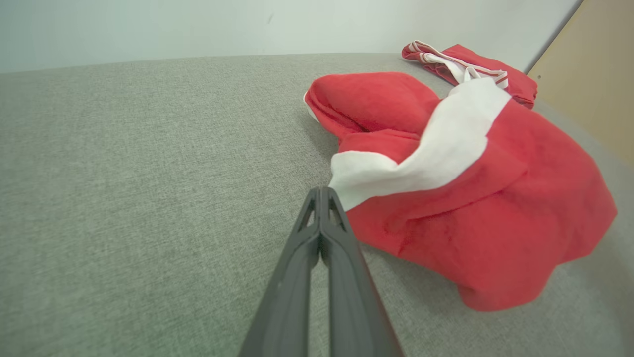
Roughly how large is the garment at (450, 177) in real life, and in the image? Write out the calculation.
Real size ≈ 17.6 cm
Endpoints: (319, 78), (562, 262)
Size in pixels = √((562 − 319)² + (262 − 78)²) = 305 px
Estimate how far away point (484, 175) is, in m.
0.105
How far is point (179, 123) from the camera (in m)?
0.177
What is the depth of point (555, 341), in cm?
13.9
